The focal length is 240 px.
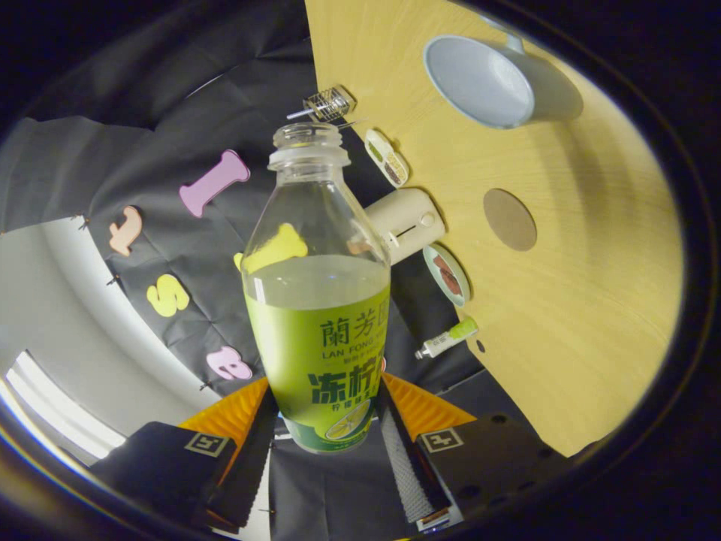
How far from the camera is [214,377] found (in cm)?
99.9

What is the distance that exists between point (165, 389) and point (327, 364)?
1699 millimetres

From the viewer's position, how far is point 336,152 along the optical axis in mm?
83

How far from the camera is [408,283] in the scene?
83.2 centimetres

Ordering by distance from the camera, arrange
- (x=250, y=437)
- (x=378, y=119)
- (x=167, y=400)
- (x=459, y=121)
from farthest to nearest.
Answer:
1. (x=167, y=400)
2. (x=378, y=119)
3. (x=459, y=121)
4. (x=250, y=437)

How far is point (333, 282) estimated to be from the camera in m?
0.08

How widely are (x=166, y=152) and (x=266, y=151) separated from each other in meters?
0.45

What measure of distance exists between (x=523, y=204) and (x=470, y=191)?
14.1 cm

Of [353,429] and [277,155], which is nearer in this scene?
[277,155]

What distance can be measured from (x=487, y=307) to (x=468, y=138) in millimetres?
524

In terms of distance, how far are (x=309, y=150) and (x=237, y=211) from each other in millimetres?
780

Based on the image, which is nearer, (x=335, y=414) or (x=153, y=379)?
(x=335, y=414)

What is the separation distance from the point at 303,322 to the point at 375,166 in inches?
29.26

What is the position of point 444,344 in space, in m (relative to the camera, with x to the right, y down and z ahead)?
(0.257, 0.247, 0.658)

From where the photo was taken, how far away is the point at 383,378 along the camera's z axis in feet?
0.40

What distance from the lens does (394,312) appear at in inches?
34.34

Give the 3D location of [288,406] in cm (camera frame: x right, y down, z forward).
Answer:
(-3.2, 7.6, 9.5)

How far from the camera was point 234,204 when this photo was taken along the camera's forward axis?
71.7cm

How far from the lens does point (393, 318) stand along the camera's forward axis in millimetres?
880

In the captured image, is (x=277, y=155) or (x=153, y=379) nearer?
(x=277, y=155)

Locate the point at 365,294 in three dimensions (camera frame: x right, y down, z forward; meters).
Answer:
(0.002, 0.009, 0.081)

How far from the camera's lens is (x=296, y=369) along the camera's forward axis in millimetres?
82

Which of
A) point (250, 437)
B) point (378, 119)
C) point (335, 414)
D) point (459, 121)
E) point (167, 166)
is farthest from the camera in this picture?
point (167, 166)
